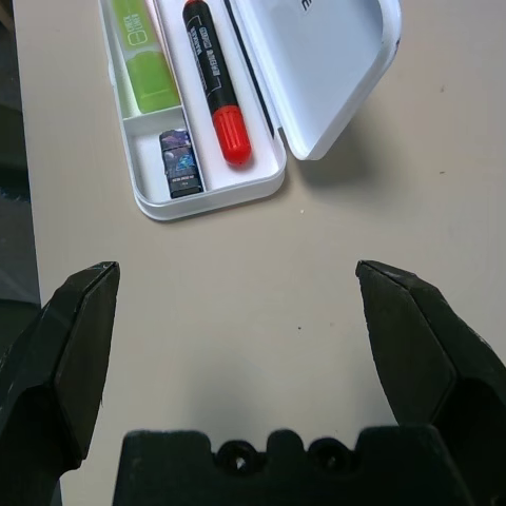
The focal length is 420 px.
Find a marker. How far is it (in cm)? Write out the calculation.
Pixel: (222, 100)
Endpoints: (203, 86), (229, 78)
Apparent size = √((229 - 203)² + (86 - 78)²) = 27 px
Real size ≈ 1.6 cm
Depth = focal length · real size / apparent size = 420 · 1.6 / 27 = 24.9 cm
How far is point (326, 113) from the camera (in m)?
0.191
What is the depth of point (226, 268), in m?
0.216
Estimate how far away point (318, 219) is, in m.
0.223
